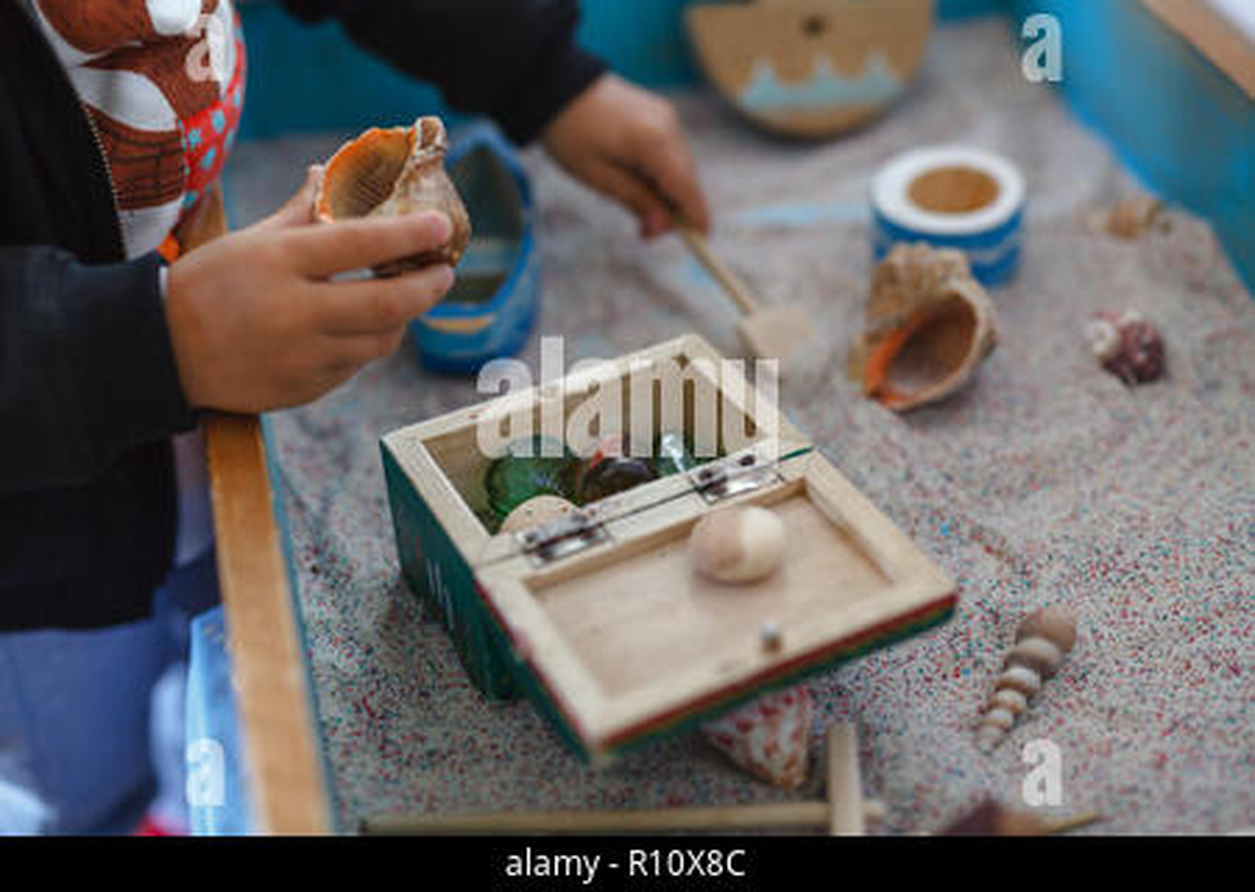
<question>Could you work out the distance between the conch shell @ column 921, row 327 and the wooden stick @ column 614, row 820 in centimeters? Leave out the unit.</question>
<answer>35.6</answer>
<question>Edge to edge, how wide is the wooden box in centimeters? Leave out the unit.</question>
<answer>14.5</answer>
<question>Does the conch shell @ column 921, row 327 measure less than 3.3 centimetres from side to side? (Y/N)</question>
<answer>N.</answer>
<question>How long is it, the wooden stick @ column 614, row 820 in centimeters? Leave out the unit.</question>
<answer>18.4</answer>
